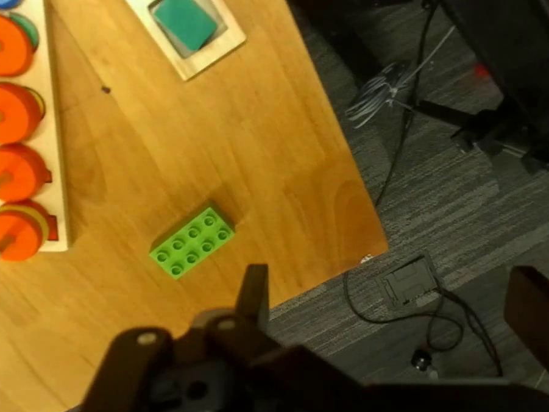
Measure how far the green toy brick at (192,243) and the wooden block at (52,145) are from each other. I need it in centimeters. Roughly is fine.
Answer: approximately 12 cm
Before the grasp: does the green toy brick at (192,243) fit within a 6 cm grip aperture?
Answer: yes
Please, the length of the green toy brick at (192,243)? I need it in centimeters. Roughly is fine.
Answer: approximately 7 cm
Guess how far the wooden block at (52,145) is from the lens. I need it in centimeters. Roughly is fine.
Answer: approximately 32 cm
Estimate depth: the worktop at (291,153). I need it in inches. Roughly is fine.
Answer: approximately 14 in
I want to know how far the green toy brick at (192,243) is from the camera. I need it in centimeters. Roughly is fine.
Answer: approximately 36 cm
